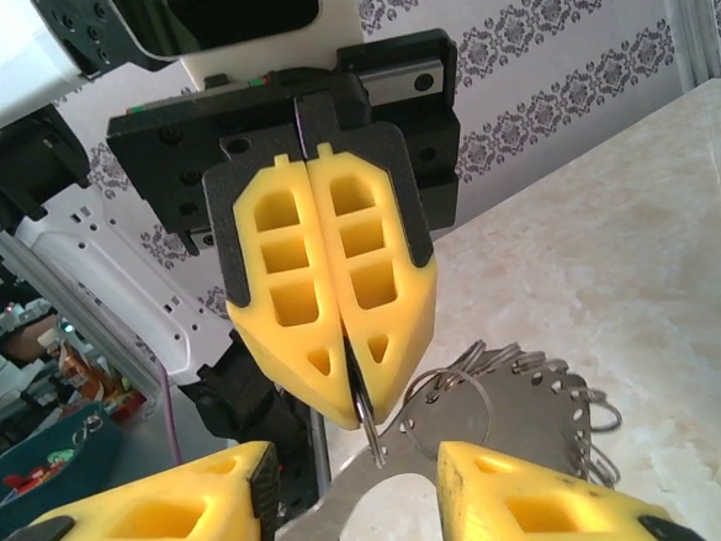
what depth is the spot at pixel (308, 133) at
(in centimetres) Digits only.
12.6

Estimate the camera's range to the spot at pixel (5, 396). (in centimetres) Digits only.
117.5

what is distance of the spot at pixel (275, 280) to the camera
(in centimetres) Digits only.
11.4

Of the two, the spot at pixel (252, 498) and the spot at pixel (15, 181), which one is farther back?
spot at pixel (15, 181)

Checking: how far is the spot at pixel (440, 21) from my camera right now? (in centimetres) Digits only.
68.9

